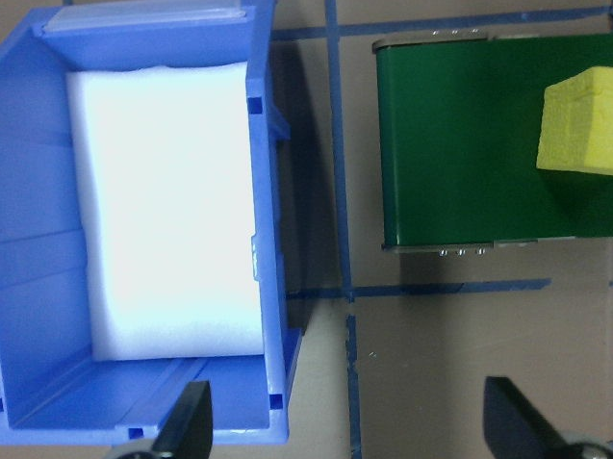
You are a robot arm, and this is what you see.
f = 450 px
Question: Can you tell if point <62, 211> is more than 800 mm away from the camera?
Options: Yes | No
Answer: No

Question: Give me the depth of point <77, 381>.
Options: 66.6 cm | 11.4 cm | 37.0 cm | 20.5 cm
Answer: 37.0 cm

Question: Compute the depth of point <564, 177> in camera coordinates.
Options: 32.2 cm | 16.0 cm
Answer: 32.2 cm

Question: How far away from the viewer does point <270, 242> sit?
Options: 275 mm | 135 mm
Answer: 275 mm

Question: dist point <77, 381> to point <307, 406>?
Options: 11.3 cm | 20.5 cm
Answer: 20.5 cm

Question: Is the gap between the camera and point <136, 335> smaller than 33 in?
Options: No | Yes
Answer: Yes

